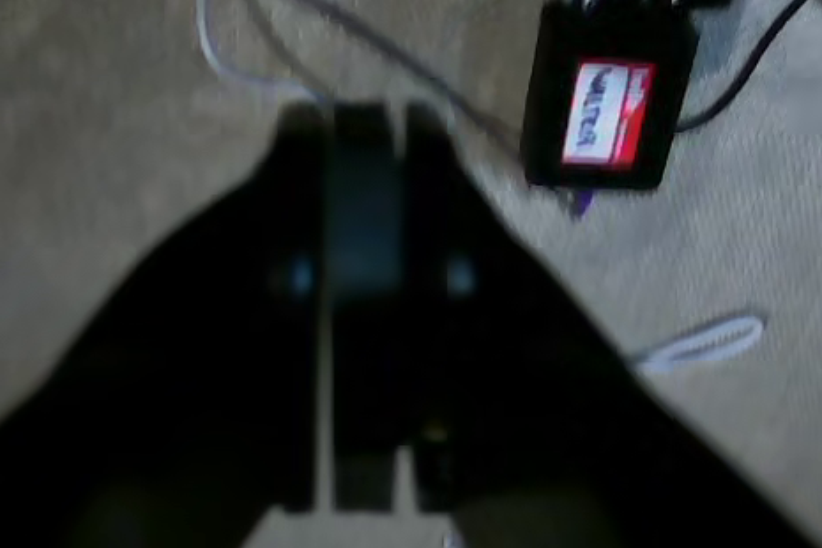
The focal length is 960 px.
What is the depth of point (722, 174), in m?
0.79
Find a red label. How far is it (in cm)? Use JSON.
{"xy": [608, 117], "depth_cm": 67.1}
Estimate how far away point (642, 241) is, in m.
0.83
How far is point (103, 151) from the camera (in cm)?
77.8
